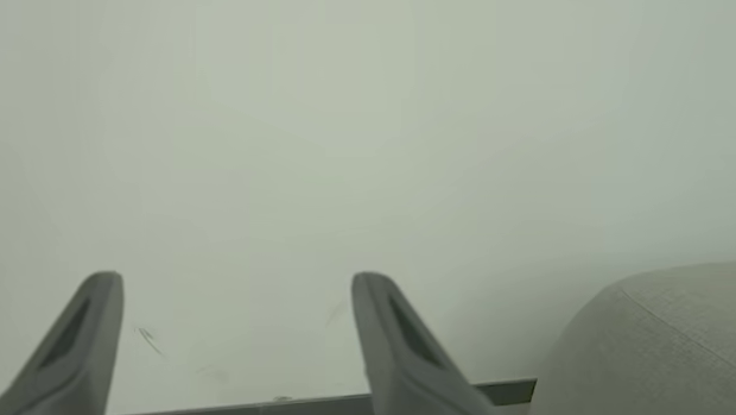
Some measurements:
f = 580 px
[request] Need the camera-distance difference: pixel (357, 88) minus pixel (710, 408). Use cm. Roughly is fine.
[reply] Roughly 16 cm
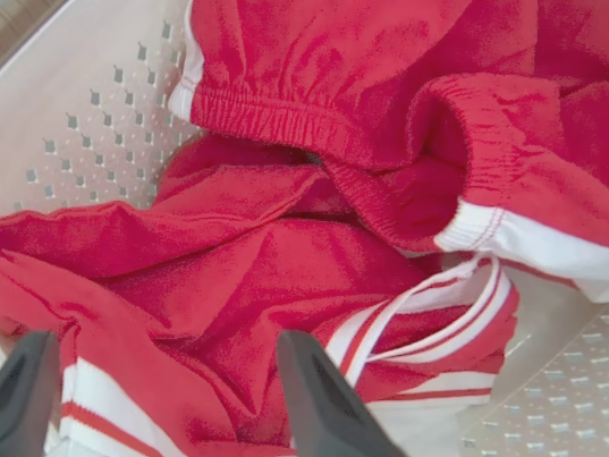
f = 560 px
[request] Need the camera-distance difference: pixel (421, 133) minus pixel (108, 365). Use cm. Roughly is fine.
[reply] Roughly 11 cm
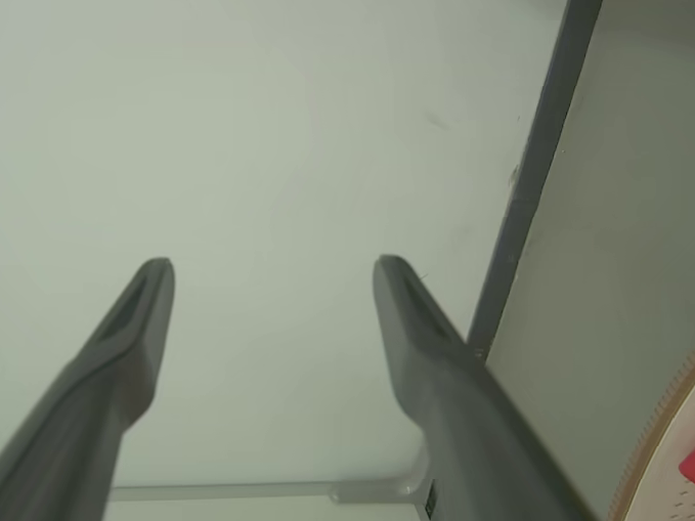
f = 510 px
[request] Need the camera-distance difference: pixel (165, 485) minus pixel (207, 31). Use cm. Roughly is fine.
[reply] Roughly 32 cm
